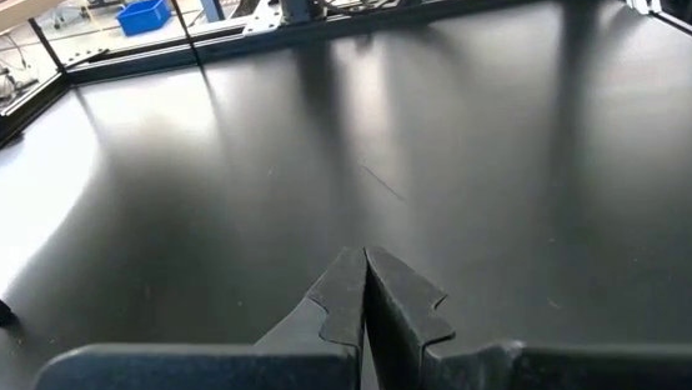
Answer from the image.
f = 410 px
Question: Work out how far the spot at [653, 134] is from the camera's viewpoint.
Answer: Roughly 0.272 m.

Question: What is the depth value of the spot at [572, 90]?
Answer: That's 0.329 m.

Question: Looking from the camera, how much further away is the spot at [101, 199] than the spot at [678, 384]?
Answer: Roughly 0.293 m farther from the camera.

Question: The spot at [28, 3] is how far from the camera?
Answer: About 0.286 m.

Question: quick q: the spot at [502, 134] under 0.2 m from the cam?
Answer: Nope.

Question: the depth at the spot at [201, 213]?
Answer: Maybe 0.292 m.

